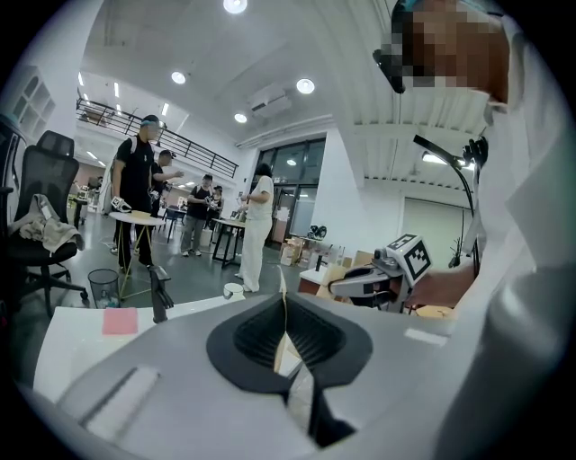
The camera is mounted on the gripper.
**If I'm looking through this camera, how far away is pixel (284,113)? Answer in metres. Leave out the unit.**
4.621

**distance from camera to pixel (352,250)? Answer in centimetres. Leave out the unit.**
332.8

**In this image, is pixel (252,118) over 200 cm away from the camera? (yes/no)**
Yes

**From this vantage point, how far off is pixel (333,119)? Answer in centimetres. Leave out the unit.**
374.8

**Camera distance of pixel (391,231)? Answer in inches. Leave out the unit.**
113.8

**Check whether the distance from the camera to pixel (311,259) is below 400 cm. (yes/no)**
Yes

